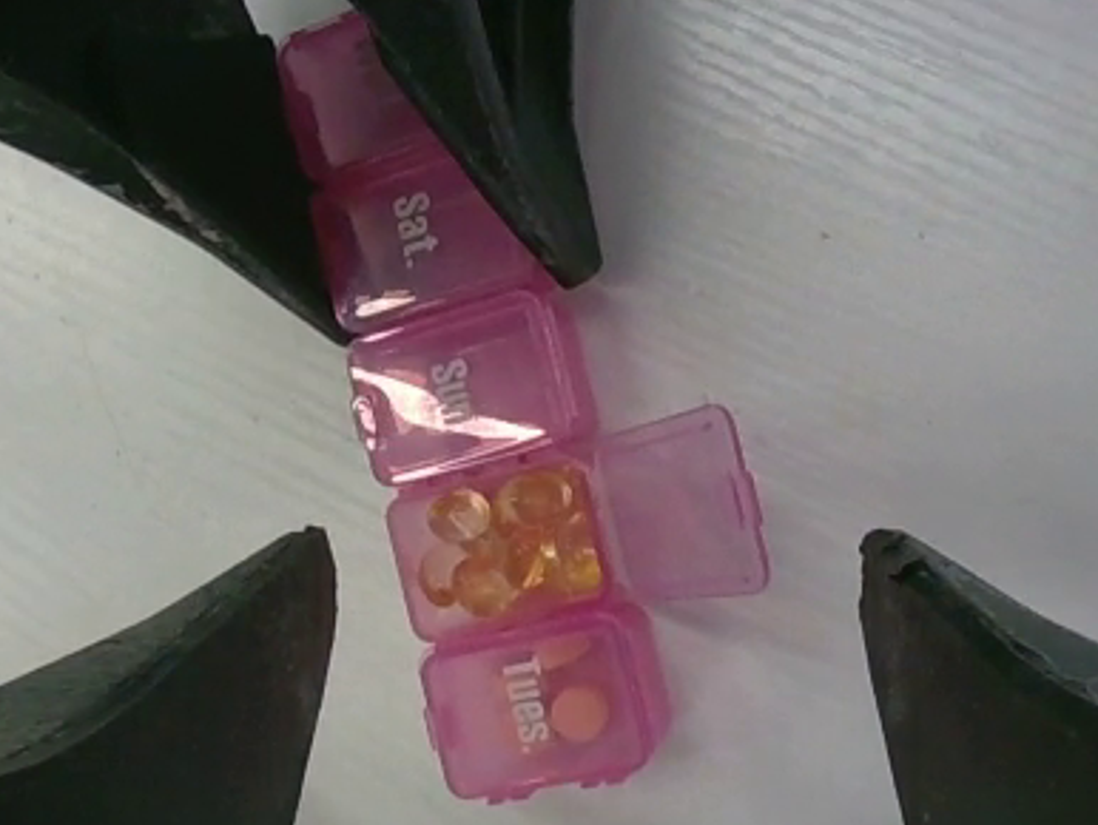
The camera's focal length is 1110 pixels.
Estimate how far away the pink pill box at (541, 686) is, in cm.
19.2
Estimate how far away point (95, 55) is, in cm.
16.1
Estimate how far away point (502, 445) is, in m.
0.194
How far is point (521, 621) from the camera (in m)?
0.194
